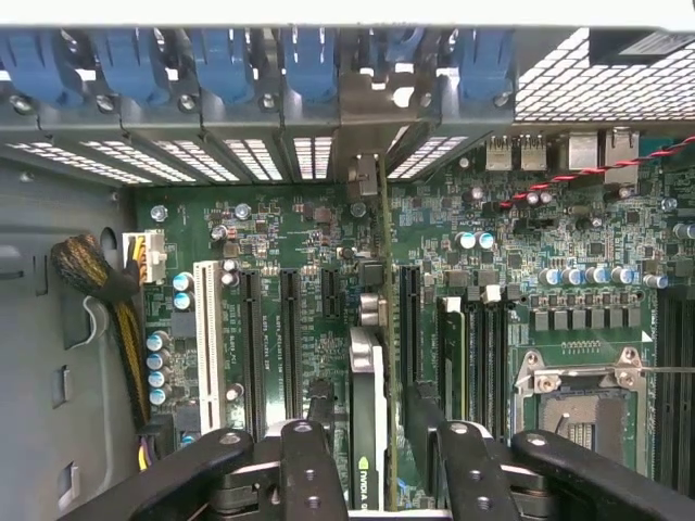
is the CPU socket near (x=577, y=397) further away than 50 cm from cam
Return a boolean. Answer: False
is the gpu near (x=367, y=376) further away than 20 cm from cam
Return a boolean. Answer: False
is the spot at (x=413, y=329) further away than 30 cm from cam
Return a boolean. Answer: False
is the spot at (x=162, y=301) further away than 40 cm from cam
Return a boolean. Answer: False
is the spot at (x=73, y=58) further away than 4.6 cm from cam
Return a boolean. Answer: True
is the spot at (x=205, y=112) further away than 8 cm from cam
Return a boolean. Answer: True
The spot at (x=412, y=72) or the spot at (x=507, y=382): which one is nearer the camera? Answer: The spot at (x=412, y=72).
